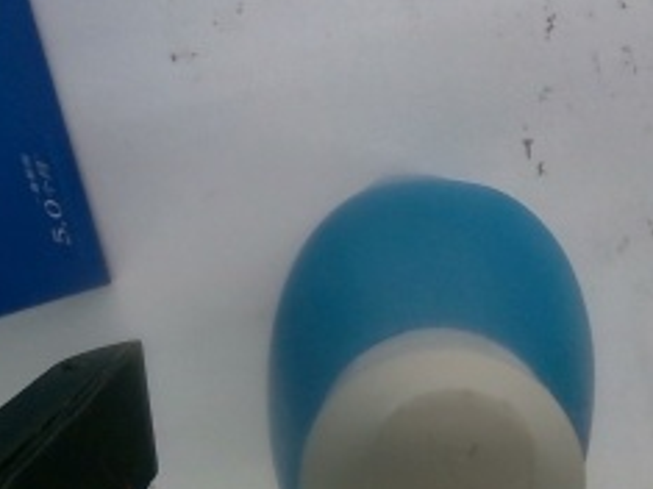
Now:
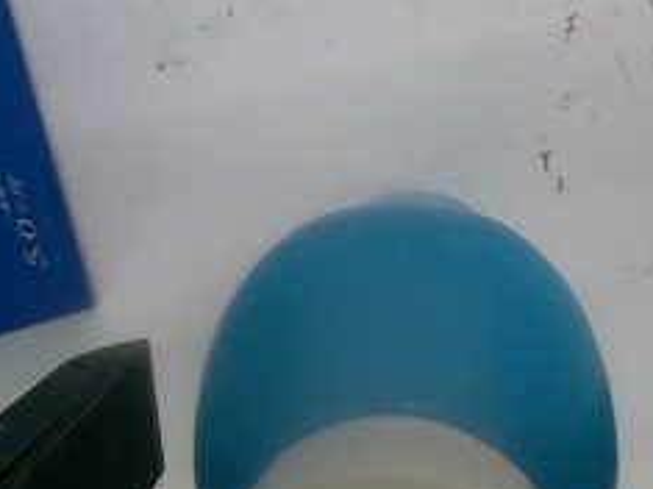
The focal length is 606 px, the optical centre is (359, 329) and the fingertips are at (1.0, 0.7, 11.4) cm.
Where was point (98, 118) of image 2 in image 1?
[115, 106]
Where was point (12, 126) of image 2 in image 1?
[36, 113]
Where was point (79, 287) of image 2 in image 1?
[97, 264]
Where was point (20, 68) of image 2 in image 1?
[41, 59]
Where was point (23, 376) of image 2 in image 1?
[42, 350]
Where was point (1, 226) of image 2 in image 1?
[30, 206]
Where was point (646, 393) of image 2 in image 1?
[617, 357]
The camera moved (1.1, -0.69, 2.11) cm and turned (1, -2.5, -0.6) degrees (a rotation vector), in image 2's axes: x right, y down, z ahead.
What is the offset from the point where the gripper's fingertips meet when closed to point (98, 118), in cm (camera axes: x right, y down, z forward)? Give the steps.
Same point in image 1: (115, 106)
Lens distortion: small
With the camera's turn undone = (115, 106) rotated by (-1, 2.5, 0.6) degrees = (149, 119)
Parallax in x = 149 − 98 = 51 px
Pixels from centre = 149 − 359 = -210 px
Depth = (focal length × move right − pixels from centre × move ahead) / parallax = (606 × 1.1 − (-210) × 2.11) / 51 = (666.6 − (-443.1)) / 51 = 1109.7 / 51 = 21.8 cm
Right of the camera ≈ -9.5 cm
Down from the camera ≈ -7.7 cm
Offset = (right, down, depth) − fingertips = (-9.5, -7.7, 21.8) − (1.0, 0.7, 11.4) = (-10.5, -8.4, 10.4) cm
If I closed now, would that point be between the fingertips? no
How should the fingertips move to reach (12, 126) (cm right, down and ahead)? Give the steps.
Same point in image 1: (36, 113)
Lens distortion: small
With the camera's turn undone = (36, 113) rotated by (-1, 2.5, 0.6) degrees = (73, 126)
Parallax in x = 73 − 12 = 61 px
Pixels from centre = 73 − 359 = -286 px
Depth = (focal length × move right − pixels from centre × move ahead) / parallax = (606 × 1.1 − (-286) × 2.11) / 61 = (666.6 − (-603.46)) / 61 = 1270.06 / 61 = 20.8 cm
Right of the camera = (x − centre x) × depth / focal length = (12 − 359) × 20.8 / 606 = -11.9 cm
Down from the camera = (y − centre y) × depth / focal length = (126 − 329) × 20.8 / 606 = -7.0 cm
Offset = (right, down, depth) − fingertips = (-11.9, -7.0, 20.8) − (1.0, 0.7, 11.4) = (-12.9, -7.7, 9.4) cm
If I closed now, would that point be between the fingertips? no
